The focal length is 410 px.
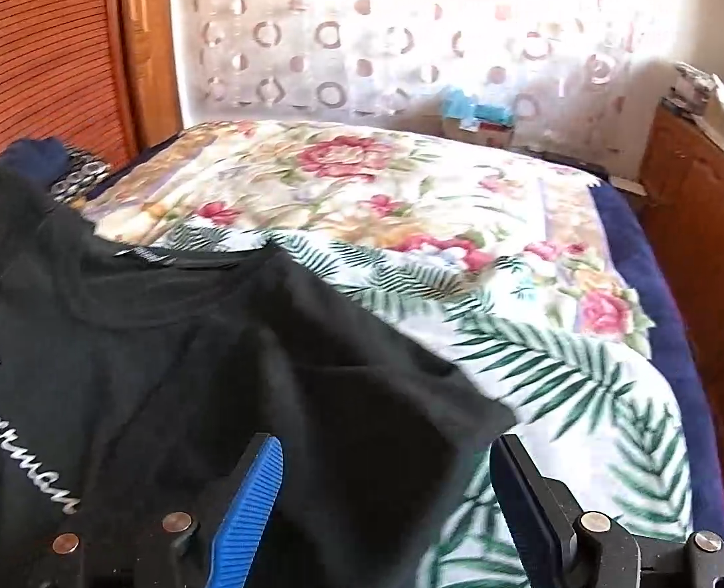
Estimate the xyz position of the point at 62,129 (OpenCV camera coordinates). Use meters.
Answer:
(-0.753, -0.433, 0.774)

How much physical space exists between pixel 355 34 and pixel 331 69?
0.22 m

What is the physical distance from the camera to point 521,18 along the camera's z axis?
4.702 ft

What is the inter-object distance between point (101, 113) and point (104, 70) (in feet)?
0.43

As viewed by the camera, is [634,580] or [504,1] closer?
[634,580]

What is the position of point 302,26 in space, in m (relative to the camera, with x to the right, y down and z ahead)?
(-0.301, -1.297, 1.677)

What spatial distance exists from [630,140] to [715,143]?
566 millimetres

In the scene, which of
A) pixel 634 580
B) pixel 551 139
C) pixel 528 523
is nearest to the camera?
pixel 634 580

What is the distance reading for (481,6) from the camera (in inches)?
57.15

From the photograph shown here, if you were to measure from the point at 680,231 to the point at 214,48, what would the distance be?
2.37 m

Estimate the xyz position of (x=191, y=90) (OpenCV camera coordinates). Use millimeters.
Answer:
(-965, -1168, 1994)

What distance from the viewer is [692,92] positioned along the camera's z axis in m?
1.18

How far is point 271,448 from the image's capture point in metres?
0.10

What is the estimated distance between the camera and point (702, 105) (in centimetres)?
111.1

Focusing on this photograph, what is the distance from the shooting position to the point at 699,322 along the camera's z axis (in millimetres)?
1098

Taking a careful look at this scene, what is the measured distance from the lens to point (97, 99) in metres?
0.89

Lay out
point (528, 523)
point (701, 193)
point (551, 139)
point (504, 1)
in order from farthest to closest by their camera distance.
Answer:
point (551, 139) > point (504, 1) > point (701, 193) > point (528, 523)

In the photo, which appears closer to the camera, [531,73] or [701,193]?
[701,193]

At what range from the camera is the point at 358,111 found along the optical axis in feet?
6.23

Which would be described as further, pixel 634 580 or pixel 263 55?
pixel 263 55

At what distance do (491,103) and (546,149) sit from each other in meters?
0.34

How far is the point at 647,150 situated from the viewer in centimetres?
158.0

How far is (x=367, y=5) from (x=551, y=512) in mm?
2025
